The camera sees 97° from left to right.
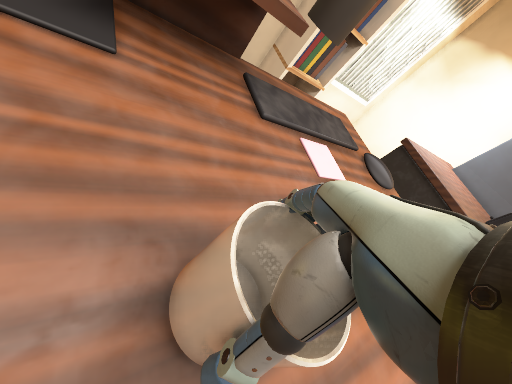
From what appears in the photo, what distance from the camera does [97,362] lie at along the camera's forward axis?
0.14m

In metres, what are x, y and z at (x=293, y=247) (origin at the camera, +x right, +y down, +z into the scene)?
(0.030, 0.044, 0.180)

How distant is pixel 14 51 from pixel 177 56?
20.8cm

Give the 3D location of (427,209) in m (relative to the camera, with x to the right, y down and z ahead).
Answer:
(0.050, 0.005, 0.066)

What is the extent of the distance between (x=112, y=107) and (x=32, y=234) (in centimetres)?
15.0

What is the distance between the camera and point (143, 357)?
0.15 meters

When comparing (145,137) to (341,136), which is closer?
(145,137)

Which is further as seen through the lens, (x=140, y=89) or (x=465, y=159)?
(x=465, y=159)

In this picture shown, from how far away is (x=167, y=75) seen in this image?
328 mm

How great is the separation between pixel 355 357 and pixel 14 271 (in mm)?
317

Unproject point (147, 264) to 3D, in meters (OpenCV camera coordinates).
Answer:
(-0.087, 0.058, 0.181)

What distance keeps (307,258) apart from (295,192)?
79 mm

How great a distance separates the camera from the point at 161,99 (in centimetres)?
29.3

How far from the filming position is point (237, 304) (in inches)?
3.93

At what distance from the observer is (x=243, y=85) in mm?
459

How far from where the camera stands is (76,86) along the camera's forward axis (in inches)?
9.03

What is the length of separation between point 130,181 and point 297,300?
0.634 feet

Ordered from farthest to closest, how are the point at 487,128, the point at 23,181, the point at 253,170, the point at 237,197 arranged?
1. the point at 487,128
2. the point at 253,170
3. the point at 237,197
4. the point at 23,181

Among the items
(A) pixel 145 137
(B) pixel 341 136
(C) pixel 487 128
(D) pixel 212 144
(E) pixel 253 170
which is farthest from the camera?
(C) pixel 487 128

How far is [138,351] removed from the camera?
15.0 cm

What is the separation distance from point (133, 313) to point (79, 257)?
2.15 inches

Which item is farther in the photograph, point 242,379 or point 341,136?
point 341,136

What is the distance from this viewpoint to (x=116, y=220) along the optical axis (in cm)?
18.5
